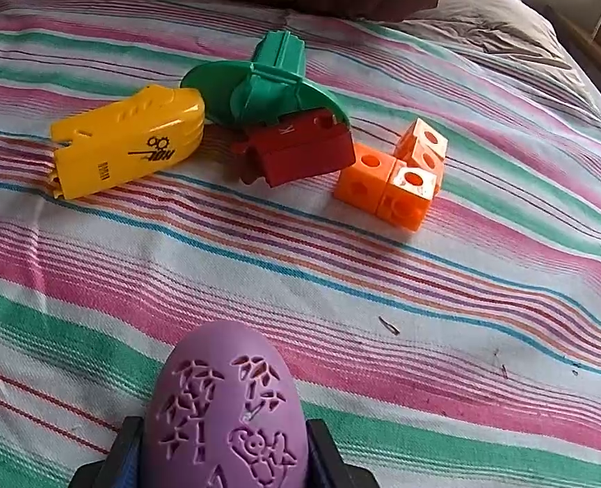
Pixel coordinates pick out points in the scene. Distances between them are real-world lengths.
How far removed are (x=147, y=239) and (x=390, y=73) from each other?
21.1cm

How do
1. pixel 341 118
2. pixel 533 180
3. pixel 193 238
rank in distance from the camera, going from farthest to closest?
pixel 533 180 → pixel 341 118 → pixel 193 238

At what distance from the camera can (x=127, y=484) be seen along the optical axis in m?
0.081

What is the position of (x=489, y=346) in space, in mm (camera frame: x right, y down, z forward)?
(77, 37, 155)

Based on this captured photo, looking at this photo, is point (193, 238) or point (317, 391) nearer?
point (317, 391)

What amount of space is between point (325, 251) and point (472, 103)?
0.649ft

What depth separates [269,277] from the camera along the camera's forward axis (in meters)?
0.151

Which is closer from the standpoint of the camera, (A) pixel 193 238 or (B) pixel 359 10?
(A) pixel 193 238

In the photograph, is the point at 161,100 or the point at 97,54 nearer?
the point at 161,100

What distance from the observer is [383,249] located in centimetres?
17.3

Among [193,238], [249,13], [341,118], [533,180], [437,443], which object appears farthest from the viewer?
[249,13]

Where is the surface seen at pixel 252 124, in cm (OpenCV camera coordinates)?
(-2.0, -5.4, 18.7)

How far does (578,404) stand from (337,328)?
119 mm

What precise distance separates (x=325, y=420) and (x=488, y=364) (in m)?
0.073

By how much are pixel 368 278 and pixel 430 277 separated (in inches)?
1.16

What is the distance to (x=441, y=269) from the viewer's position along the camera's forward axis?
0.574 ft

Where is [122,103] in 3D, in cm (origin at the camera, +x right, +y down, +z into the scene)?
(-7.0, -6.0, 15.8)

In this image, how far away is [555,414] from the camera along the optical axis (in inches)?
5.67

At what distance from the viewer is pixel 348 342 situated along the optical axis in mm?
142

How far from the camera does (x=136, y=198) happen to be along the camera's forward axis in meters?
0.158

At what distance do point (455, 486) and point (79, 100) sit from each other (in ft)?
0.774

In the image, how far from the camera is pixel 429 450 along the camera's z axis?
0.123 meters

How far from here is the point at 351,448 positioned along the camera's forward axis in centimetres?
11.8
